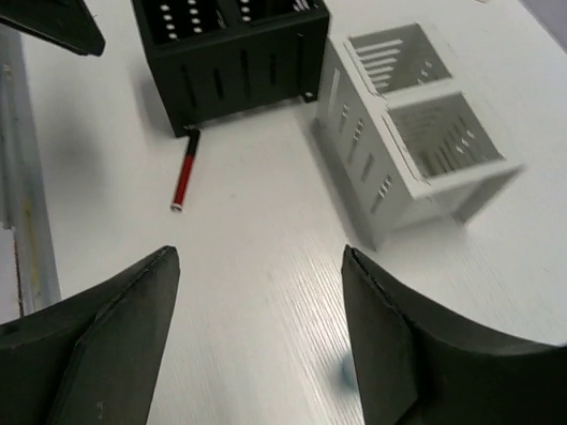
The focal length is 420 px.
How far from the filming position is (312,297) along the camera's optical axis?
431 mm

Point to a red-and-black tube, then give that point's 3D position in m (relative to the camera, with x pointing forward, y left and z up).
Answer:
(183, 178), at (0.479, 0.114, 0.039)

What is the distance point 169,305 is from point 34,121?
0.495 m

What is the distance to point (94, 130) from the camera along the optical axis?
515 mm

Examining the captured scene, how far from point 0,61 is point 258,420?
0.563m

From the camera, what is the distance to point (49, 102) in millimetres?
533

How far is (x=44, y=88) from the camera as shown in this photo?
1.780ft

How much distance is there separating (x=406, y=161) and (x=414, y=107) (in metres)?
0.064

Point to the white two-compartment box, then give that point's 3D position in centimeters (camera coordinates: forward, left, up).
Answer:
(413, 127), at (41.0, -12.7, 8.3)

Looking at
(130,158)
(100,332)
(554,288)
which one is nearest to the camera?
(100,332)

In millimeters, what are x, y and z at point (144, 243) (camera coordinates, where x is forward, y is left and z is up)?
(453, 151, -34)

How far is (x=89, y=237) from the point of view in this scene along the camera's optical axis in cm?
45.5

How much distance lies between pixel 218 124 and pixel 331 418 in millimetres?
350

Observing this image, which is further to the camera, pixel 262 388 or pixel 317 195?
pixel 317 195

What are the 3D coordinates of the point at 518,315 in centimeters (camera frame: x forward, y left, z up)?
(42.5, -23.8, -10.4)

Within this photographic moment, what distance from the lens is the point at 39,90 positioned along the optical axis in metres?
0.541

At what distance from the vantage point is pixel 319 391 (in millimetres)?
393

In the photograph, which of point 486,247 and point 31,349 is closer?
point 31,349

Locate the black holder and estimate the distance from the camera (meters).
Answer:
(229, 39), 0.404 meters

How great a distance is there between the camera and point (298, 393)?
39.3 centimetres
